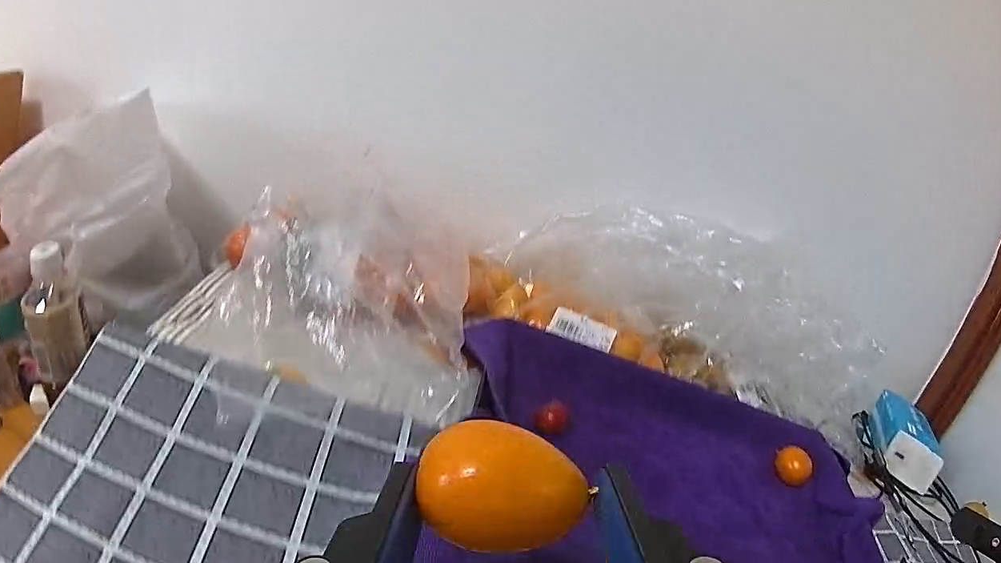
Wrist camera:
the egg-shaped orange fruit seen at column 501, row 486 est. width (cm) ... 4.0
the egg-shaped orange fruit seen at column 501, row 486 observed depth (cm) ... 10.1
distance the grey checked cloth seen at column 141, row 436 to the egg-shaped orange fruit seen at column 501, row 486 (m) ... 0.224
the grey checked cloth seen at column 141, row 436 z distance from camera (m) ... 0.208
